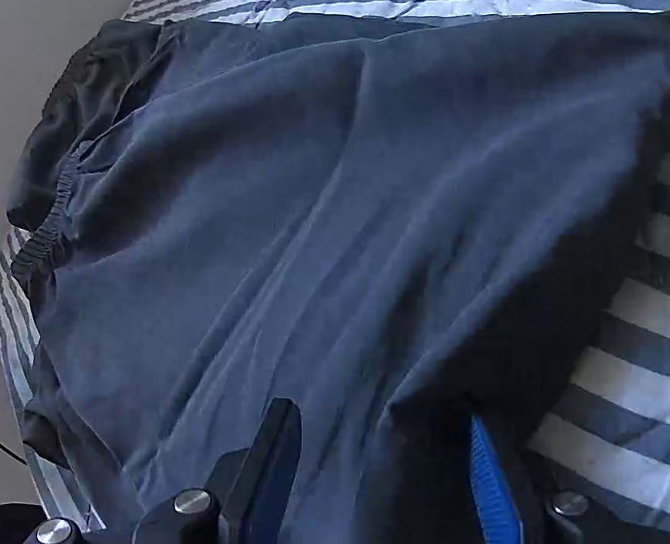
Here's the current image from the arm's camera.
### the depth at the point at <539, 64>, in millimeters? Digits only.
129

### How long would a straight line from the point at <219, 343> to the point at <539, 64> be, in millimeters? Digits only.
153

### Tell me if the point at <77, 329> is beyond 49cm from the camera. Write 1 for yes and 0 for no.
0

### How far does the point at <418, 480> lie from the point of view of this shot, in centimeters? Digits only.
11.1

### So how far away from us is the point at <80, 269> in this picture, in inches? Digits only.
10.4

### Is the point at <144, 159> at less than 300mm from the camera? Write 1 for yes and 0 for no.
1

